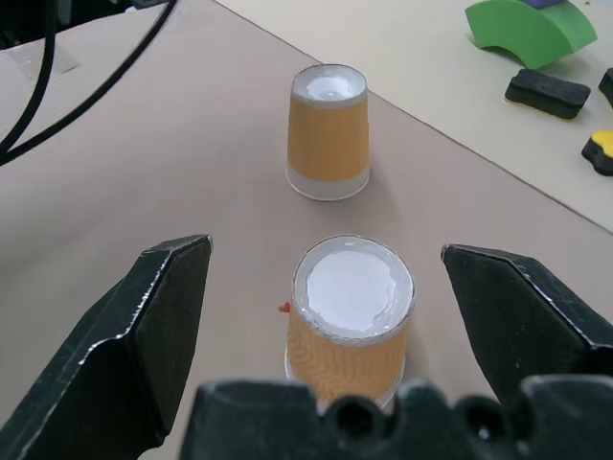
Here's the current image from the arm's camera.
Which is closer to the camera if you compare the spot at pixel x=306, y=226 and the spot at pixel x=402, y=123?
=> the spot at pixel x=306, y=226
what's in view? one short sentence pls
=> Two upside-down cups with tan bands, a green arch block, some dark blocks, black cables and the black gripper fingers.
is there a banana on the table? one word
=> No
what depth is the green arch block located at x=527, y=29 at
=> 397 mm
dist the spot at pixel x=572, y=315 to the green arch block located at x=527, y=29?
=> 446 mm
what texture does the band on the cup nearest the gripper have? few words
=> fine ridges, like corrugated cardboard
